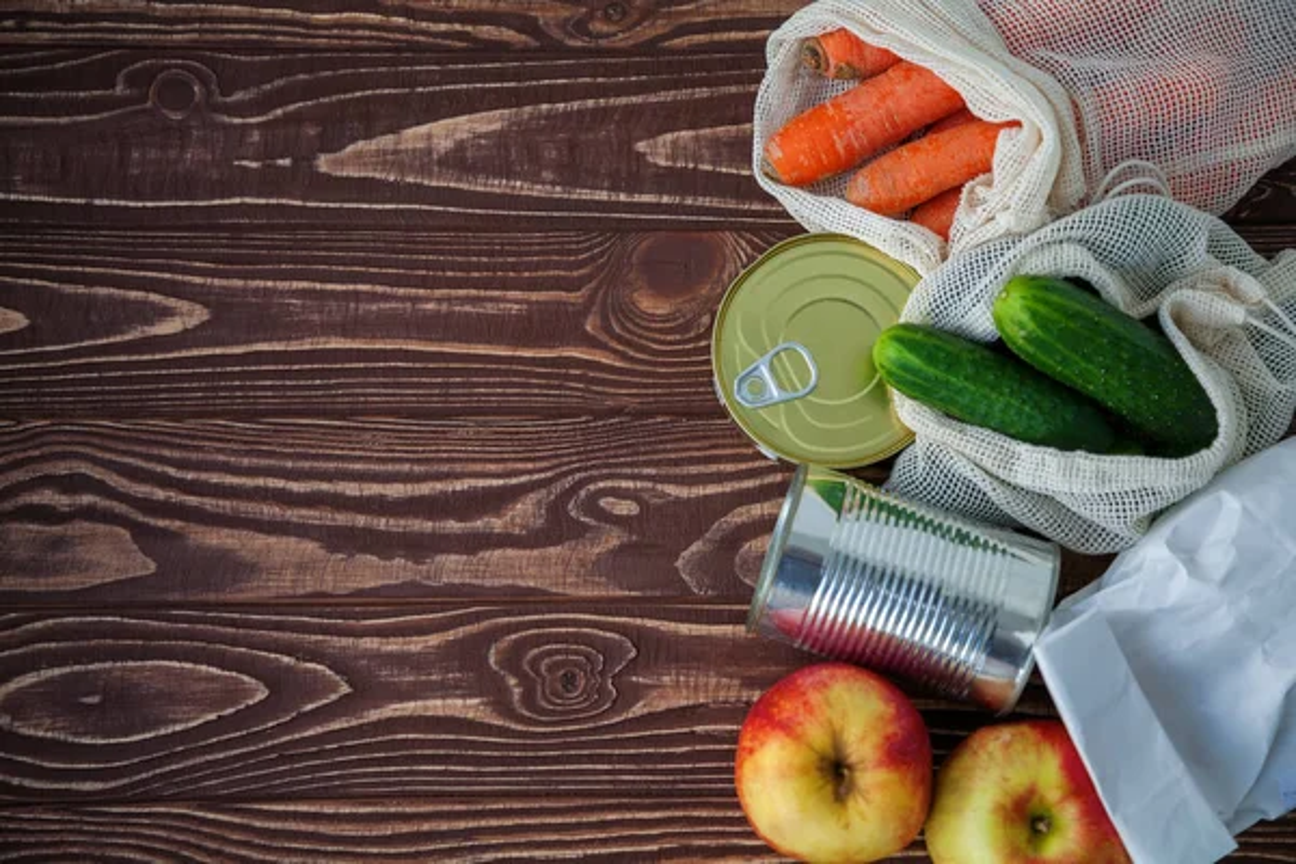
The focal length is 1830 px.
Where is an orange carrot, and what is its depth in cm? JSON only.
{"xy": [858, 124], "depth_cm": 71.5}
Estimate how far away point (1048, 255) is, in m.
0.682
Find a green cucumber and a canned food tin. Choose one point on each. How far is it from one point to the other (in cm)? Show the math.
Green cucumber: at (988, 389), depth ≈ 67.2 cm
Canned food tin: at (906, 590), depth ≈ 67.3 cm
Difference across the image ≈ 8.0 cm
Depth difference = 67.3 - 67.2 = 0.1 cm
Distance = √(difference across the image² + depth difference²) = √(8.0² + 0.1²) = 8.0 cm
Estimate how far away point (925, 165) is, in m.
0.713
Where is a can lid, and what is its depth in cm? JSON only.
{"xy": [813, 351], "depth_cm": 71.3}
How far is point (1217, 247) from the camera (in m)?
0.696
